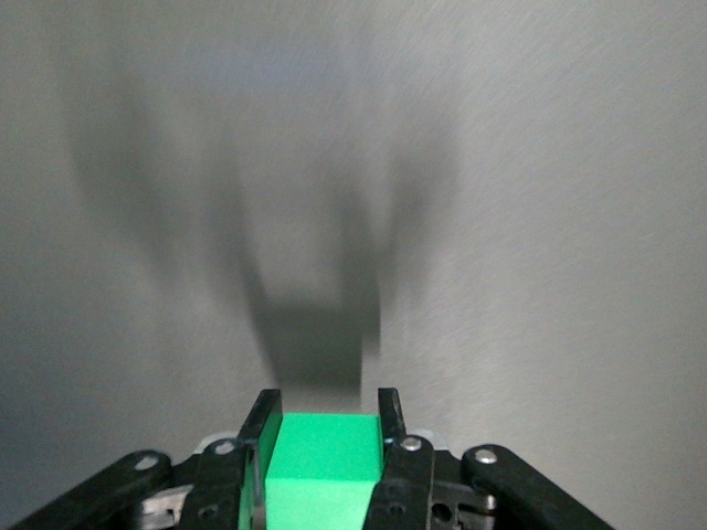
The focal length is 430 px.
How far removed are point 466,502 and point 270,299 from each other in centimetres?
10.6

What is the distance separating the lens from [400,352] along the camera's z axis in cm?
18.3

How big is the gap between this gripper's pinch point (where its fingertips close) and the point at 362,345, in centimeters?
3.7

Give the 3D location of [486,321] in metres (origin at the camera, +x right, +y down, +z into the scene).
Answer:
(0.054, 0.022, 0.177)

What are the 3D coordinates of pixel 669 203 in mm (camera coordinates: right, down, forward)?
(118, -25, 159)

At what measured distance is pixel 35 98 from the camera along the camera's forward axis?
15.6cm

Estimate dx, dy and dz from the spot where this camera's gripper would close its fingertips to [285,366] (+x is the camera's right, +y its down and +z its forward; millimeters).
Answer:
(-21, -20, 23)

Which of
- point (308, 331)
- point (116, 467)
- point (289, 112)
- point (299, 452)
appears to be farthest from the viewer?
point (308, 331)

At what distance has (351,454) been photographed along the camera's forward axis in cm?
13.2

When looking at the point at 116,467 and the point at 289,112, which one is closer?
the point at 116,467

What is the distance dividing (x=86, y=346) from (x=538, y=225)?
0.647 ft

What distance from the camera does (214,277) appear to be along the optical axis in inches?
6.90

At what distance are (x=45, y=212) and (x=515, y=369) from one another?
0.668ft

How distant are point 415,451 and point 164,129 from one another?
140mm

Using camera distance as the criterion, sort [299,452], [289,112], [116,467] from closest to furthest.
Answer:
[116,467] < [299,452] < [289,112]

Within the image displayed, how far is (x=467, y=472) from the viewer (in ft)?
0.354

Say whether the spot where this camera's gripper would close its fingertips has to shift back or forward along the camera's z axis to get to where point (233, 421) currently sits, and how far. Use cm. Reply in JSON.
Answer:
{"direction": "forward", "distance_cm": 3.3}

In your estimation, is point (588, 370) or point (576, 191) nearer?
point (576, 191)

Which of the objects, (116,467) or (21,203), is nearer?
(116,467)

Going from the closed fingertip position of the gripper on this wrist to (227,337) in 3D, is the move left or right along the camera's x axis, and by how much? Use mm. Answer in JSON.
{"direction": "left", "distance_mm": 45}

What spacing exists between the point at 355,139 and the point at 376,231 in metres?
0.035

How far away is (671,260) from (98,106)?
225 millimetres

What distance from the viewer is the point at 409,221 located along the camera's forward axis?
0.165 m

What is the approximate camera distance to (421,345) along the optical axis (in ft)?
0.595

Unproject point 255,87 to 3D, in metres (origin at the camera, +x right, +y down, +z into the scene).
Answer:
(-0.036, -0.065, 0.152)

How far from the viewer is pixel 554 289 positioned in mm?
171

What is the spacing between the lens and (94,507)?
0.093 meters
